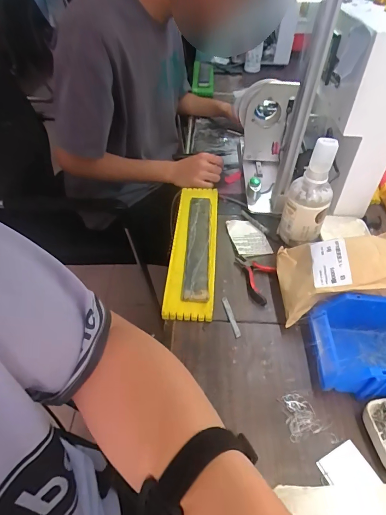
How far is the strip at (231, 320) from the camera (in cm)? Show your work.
Endpoints: (223, 297), (238, 338)
True span ≈ 6.9 cm
Span in the image = √((238 - 223)² + (338 - 297)²) = 44 px
Focal length ≈ 340 px
Depth = focal length × true span / span in the image = 340 × 6.9 / 44 = 53.3 cm
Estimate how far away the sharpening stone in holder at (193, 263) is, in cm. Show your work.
Endpoints: (194, 188), (186, 321)
True span ≈ 25.5 cm
Span in the image = √((194 - 186)² + (321 - 188)²) = 133 px
Depth = focal length × true span / span in the image = 340 × 25.5 / 133 = 65.2 cm
